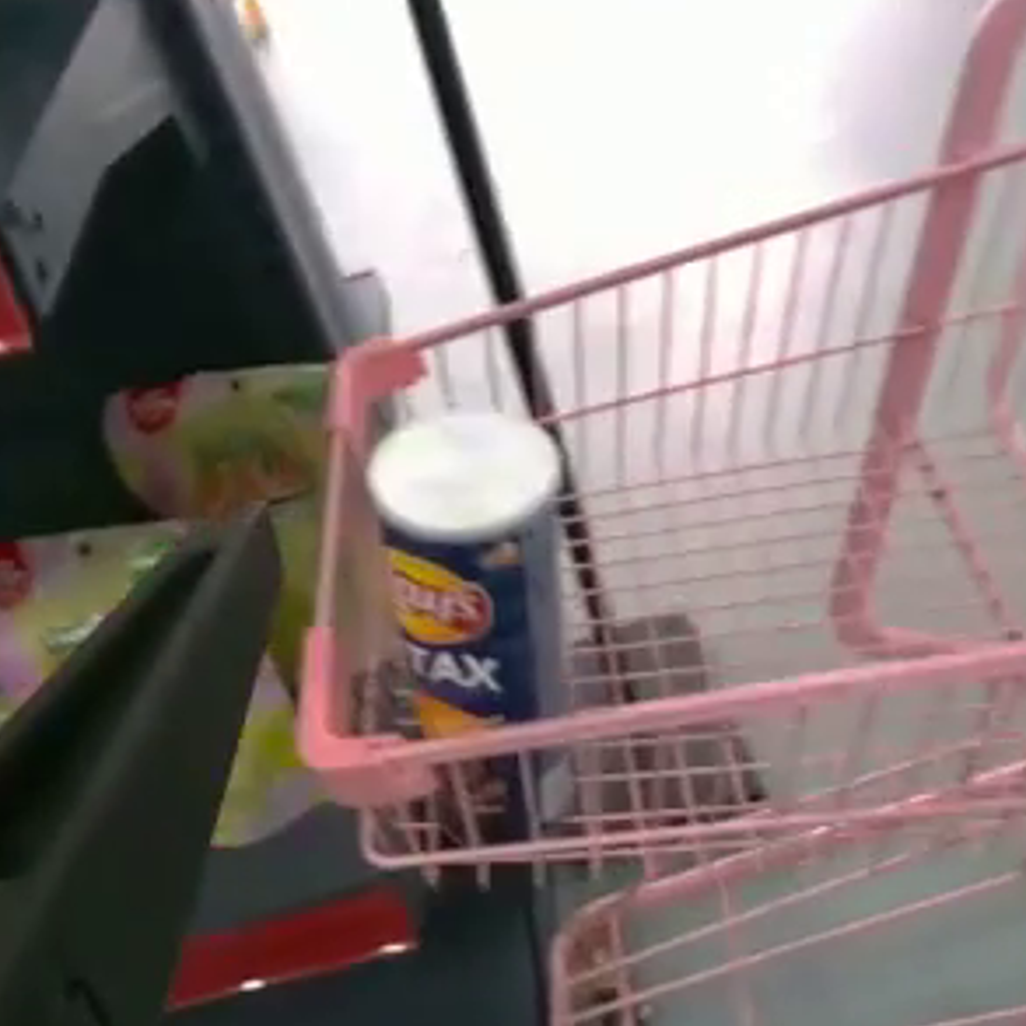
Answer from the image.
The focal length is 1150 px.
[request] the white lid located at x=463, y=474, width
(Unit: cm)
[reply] Somewhere near 6.8 cm.
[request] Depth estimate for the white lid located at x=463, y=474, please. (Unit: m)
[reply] Looks like 0.411 m.
